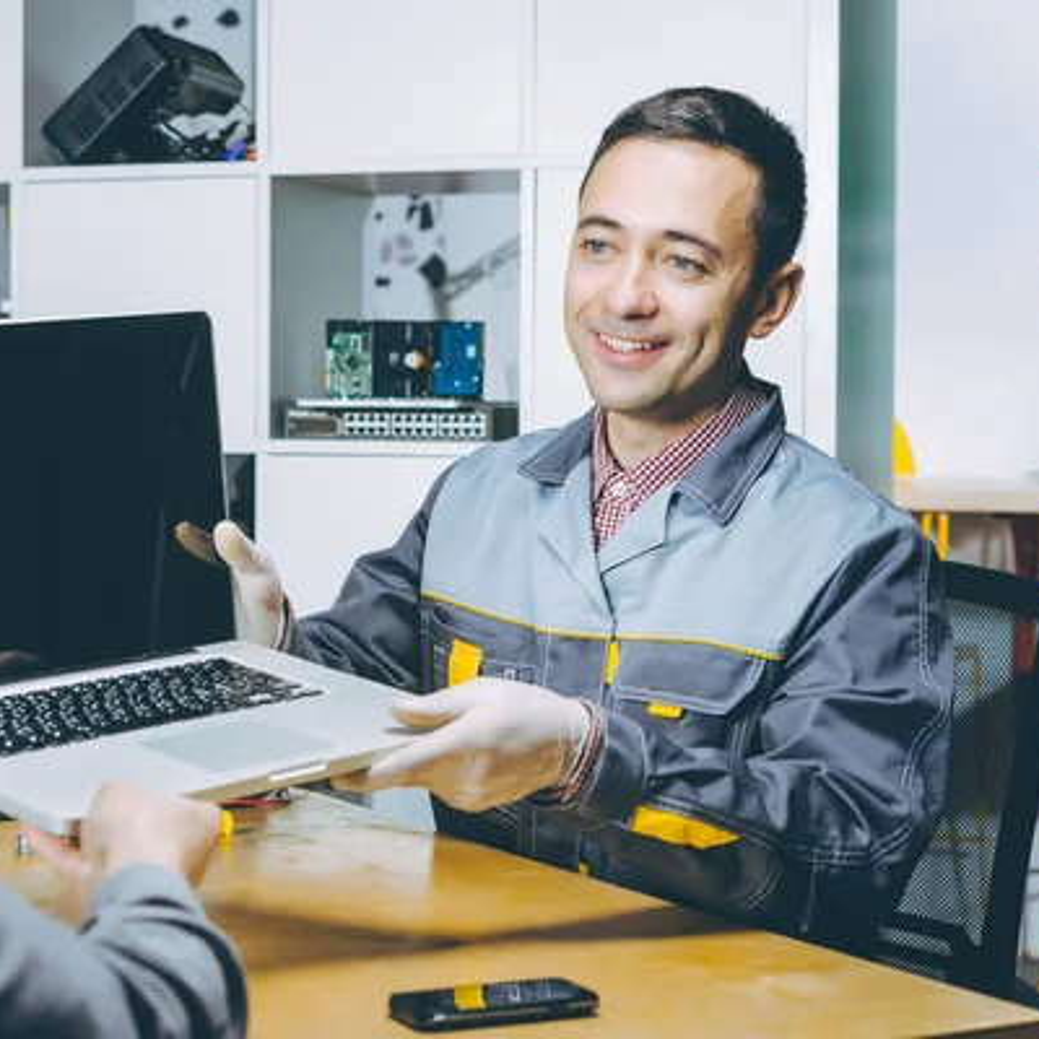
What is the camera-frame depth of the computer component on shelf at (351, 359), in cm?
265.2
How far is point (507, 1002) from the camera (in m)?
1.065
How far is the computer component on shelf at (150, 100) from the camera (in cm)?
270.5
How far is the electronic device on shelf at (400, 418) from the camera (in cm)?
258.8
